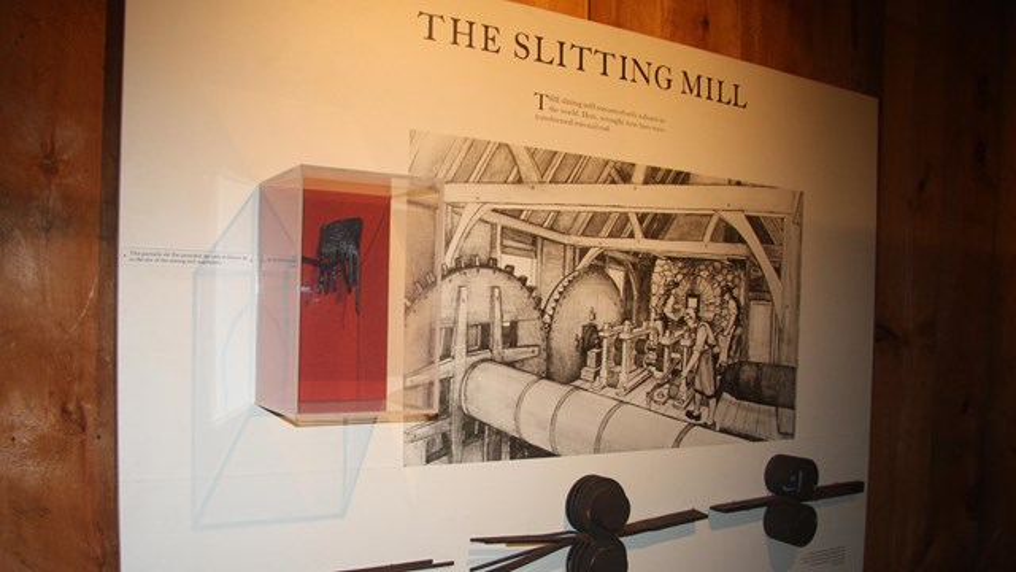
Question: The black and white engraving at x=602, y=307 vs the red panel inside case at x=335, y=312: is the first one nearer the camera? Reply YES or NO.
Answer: NO

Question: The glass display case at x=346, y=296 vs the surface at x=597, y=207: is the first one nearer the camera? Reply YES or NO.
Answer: YES

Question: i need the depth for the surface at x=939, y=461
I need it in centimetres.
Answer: Close to 254.1 centimetres.

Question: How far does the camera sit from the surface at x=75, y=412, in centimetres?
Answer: Its depth is about 144.6 centimetres.

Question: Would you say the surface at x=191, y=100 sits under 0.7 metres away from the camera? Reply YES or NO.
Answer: NO

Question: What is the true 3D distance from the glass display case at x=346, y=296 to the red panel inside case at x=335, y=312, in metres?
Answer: ~0.035 metres

